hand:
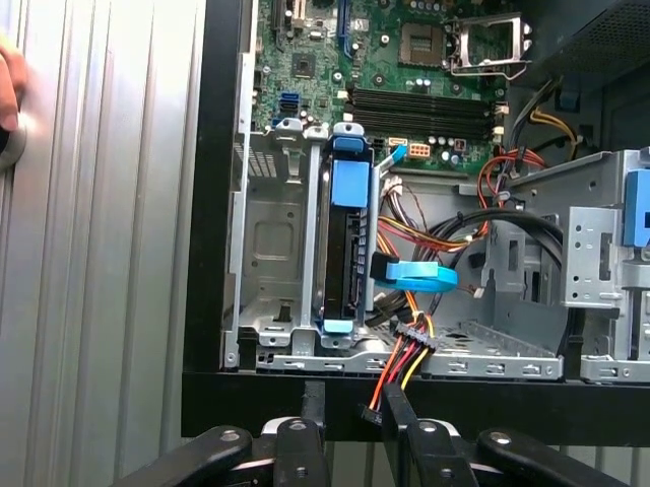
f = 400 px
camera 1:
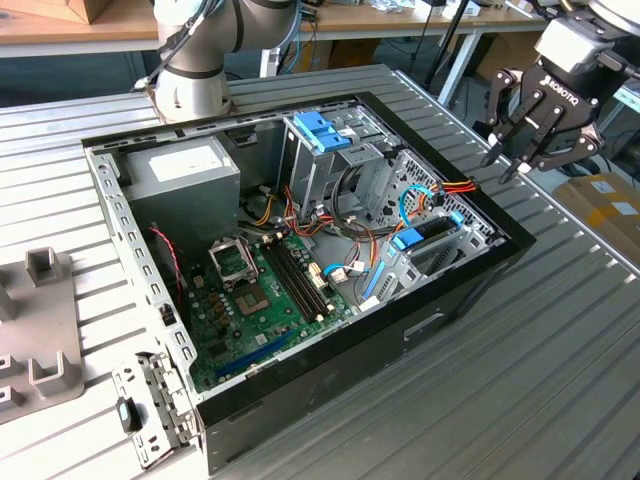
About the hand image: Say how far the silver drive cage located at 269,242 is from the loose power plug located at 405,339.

20.1 centimetres

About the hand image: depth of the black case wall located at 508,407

22.4 centimetres

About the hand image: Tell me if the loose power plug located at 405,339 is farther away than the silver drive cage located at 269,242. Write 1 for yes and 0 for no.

0

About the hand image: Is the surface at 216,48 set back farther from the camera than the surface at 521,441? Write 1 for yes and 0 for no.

1

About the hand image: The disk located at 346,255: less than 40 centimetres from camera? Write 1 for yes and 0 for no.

1

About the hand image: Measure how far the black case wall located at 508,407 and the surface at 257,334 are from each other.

14.7 centimetres

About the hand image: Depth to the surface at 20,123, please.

36.8 centimetres

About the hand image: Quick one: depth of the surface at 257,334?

22.8 centimetres

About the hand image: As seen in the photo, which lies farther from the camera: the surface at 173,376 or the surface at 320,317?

The surface at 173,376

